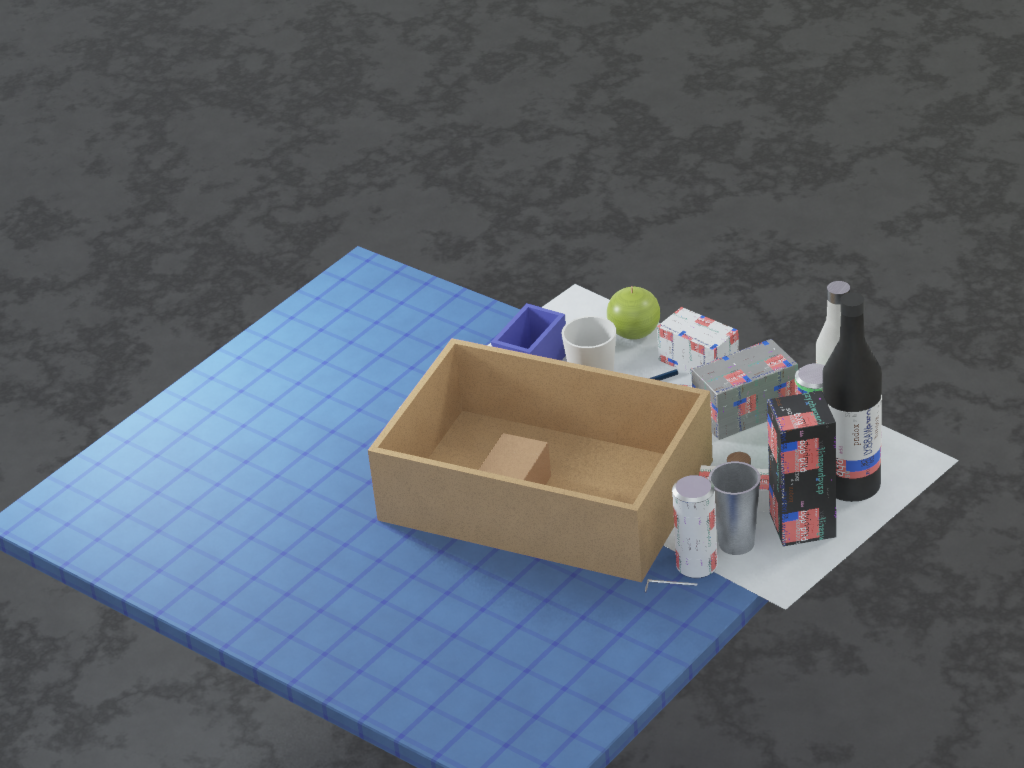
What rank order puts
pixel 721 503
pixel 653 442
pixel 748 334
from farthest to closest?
pixel 748 334 → pixel 653 442 → pixel 721 503

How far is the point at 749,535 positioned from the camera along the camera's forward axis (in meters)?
3.364

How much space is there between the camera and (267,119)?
18.330ft

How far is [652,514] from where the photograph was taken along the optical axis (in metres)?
3.340

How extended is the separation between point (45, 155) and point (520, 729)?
273.5 cm

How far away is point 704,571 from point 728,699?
2.590 ft

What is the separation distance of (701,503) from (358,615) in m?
0.464

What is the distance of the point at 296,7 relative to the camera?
597.2 cm

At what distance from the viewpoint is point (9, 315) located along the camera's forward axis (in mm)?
5074

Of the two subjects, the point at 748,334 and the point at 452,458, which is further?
the point at 748,334

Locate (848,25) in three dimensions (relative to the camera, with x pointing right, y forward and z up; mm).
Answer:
(736, 5714, 784)

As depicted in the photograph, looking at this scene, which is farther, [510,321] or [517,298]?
[517,298]

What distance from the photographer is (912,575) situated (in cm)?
427.8

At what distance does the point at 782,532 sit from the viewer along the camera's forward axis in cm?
337.1

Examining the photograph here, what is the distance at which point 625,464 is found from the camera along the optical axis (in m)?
3.541

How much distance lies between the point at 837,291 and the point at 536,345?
0.460m

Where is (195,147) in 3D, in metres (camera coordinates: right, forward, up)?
(-0.668, 5.518, 0.499)

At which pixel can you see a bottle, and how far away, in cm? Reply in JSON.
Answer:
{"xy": [855, 405], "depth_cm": 335.0}
